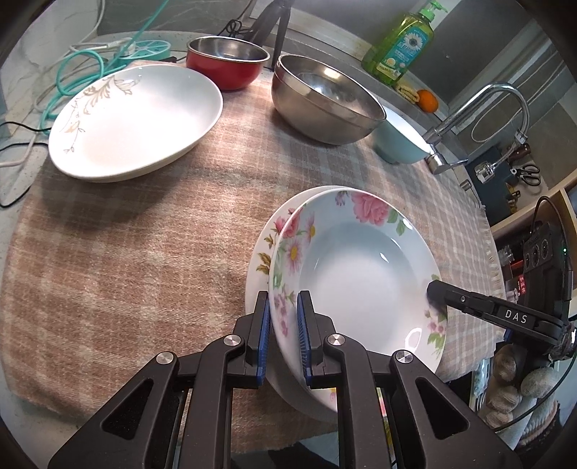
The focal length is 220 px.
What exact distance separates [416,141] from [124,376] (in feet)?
1.514

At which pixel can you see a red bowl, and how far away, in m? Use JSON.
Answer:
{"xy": [227, 61], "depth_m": 0.180}

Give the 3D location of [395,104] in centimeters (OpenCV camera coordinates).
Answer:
(28.3, -34.5, 43.5)

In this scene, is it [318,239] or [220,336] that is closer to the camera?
[220,336]

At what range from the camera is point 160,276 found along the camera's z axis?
0.440 feet

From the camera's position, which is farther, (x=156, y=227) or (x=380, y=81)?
(x=380, y=81)

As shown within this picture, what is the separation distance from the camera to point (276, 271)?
122 millimetres

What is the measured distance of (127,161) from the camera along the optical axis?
147 millimetres

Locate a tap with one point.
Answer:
(464, 109)

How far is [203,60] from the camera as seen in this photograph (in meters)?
0.175

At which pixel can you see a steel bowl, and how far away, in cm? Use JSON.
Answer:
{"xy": [325, 101], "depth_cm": 17.2}

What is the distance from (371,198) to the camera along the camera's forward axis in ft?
0.596

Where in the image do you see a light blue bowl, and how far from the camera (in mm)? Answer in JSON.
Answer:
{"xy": [397, 141], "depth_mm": 254}

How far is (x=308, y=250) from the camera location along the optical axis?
0.504 feet

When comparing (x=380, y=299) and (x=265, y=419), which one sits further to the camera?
(x=380, y=299)

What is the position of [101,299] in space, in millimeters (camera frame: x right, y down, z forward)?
(-126, 41, 110)

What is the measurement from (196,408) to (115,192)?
0.170 m

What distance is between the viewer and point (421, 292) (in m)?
0.181

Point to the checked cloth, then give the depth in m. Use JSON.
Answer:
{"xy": [144, 253], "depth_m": 0.134}

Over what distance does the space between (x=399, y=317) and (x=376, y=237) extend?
77 mm

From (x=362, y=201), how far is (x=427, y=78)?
700mm

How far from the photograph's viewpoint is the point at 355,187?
0.243 m
